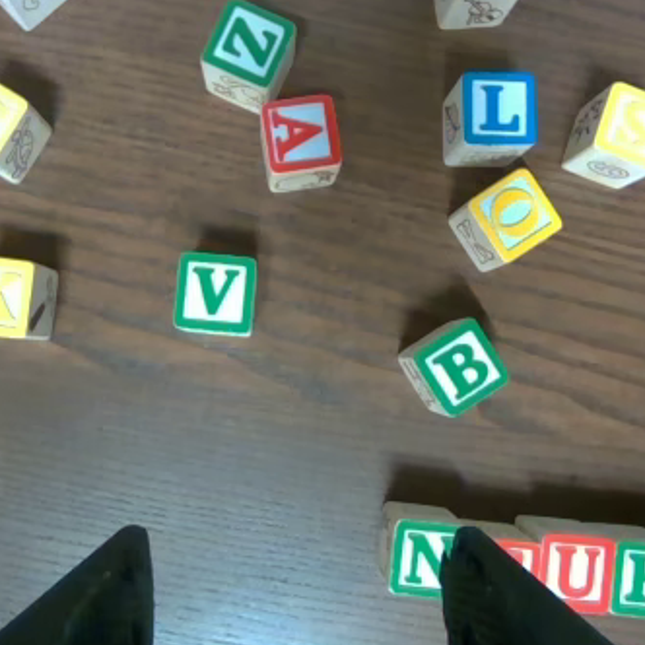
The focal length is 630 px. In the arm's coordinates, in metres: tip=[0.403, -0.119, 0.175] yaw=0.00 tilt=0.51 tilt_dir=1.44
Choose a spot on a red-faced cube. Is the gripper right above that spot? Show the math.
Red-faced cube: pixel (300, 135)
Where the gripper would land: (261, 440)
Gap right in the picture ≈ 0.013 m
Gap up in the picture ≈ 0.123 m
Picture right, in the arm's axes = (cos(yaw), sin(yaw)) = (cos(0.00), sin(0.00)) = (1.000, 0.000)
Picture up, in the arm's axes = (-sin(yaw), cos(yaw)) = (0.000, 1.000)
Move = gap right · picture right + gap up · picture up = 0.013 · (1.000, 0.000) + 0.123 · (0.000, 1.000) = (0.013, 0.123) m
Target = tip + move = (0.403, -0.119) + (0.013, 0.123) = (0.416, 0.004) m
Distance to move = √(0.013² + 0.123²) = 0.124 m
Lined up (within 0.02 m)? 0.124 ≥ 0.02, so no
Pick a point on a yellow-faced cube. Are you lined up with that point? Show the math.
Yellow-faced cube: pixel (2, 307)
Where the gripper would land: (261, 440)
Gap right in the picture ≈ -0.101 m
Gap up in the picture ≈ 0.053 m
Picture right, in the arm's axes = (cos(yaw), sin(yaw)) = (cos(0.00), sin(0.00)) = (1.000, 0.000)
Picture up, in the arm's axes = (-sin(yaw), cos(yaw)) = (0.000, 1.000)
Move = gap right · picture right + gap up · picture up = -0.101 · (1.000, 0.000) + 0.053 · (0.000, 1.000) = (-0.101, 0.053) m
Target = tip + move = (0.403, -0.119) + (-0.101, 0.053) = (0.302, -0.066) m
Distance to move = √((-0.101)² + 0.053²) = 0.114 m
Lined up (within 0.02 m)? 0.114 ≥ 0.02, so no
